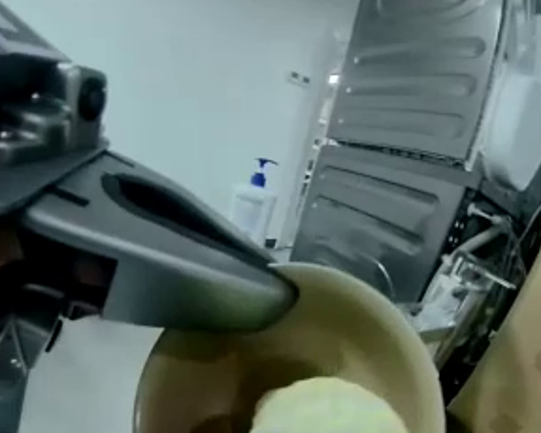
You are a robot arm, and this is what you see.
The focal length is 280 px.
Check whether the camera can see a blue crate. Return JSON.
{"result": false}
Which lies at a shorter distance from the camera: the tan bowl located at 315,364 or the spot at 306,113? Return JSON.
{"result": "tan bowl located at 315,364"}
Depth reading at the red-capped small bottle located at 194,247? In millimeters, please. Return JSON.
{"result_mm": null}
